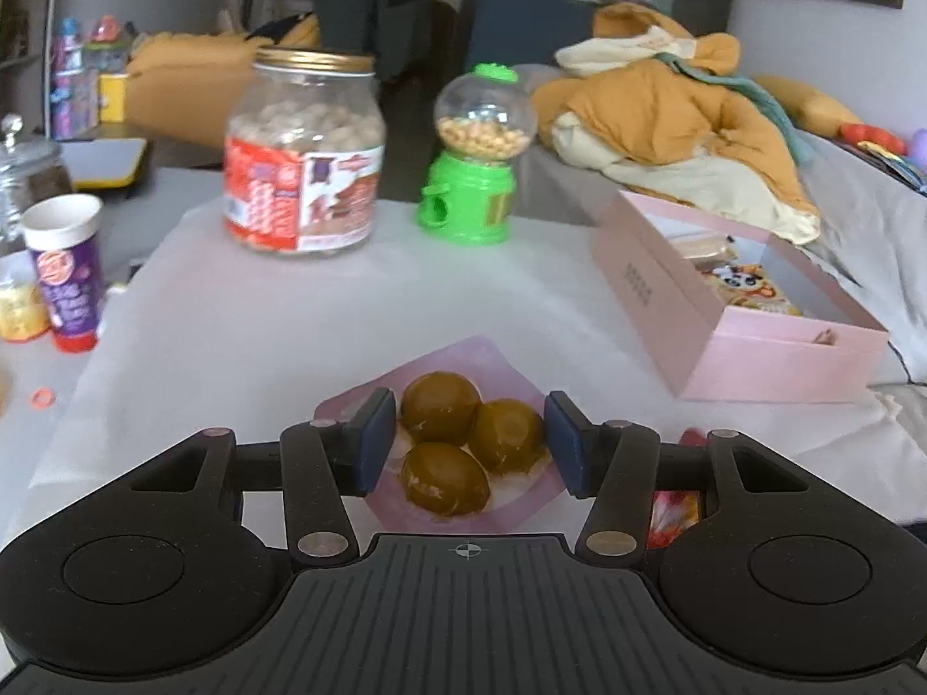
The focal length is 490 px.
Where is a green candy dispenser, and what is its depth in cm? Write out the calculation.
Location: (484, 113)
Edge pixels: (465, 244), (494, 65)
Size in the image = sqrt((494 - 465)^2 + (244 - 65)^2) = 181 px
True size ≈ 15.2 cm
Depth = focal length * true size / size in the image = 490 * 15.2 / 181 = 41.1 cm
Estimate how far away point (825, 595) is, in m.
0.041
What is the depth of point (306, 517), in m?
0.067
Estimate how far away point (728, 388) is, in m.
0.272
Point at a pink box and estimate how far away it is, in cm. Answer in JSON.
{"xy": [713, 352], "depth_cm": 25.7}
